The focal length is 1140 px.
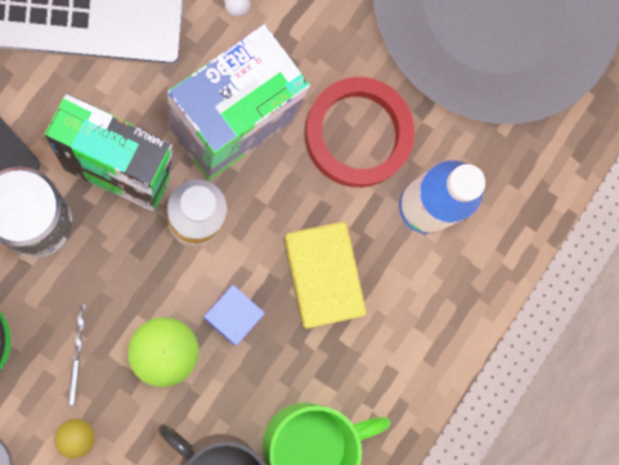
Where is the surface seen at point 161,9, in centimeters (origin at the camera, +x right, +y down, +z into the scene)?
(-14.1, -21.3, 109.8)

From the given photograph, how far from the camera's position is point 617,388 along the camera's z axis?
1.609 metres

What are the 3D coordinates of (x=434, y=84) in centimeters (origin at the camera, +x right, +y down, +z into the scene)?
(12.3, -14.6, 111.8)

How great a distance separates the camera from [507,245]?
1.127m

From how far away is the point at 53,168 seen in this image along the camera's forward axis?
108.2 centimetres

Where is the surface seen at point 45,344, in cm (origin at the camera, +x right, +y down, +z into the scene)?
(-24.2, 10.3, 106.4)

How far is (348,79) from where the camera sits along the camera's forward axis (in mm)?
1100

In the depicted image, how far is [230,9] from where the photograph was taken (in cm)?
109.9

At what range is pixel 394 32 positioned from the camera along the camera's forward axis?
1118mm

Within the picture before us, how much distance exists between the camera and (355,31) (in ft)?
3.712

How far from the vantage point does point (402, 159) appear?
3.604 feet

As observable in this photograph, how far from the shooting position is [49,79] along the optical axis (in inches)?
42.91
